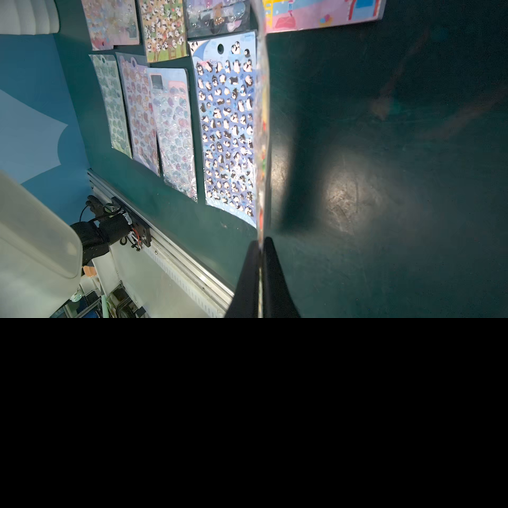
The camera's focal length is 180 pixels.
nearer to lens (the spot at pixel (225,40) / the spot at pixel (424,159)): the spot at pixel (424,159)
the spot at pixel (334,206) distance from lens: 0.177 meters
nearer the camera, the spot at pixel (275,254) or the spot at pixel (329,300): the spot at pixel (275,254)
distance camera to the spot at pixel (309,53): 0.154 meters
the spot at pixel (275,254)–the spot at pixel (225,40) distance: 0.196 meters
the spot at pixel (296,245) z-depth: 0.216 meters
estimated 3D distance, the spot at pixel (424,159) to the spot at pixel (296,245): 0.151 meters
